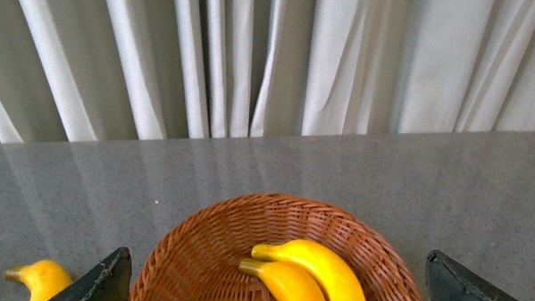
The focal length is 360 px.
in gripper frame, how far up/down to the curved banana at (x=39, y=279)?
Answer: Down: 19.5 cm
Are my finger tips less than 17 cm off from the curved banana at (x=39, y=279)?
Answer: No
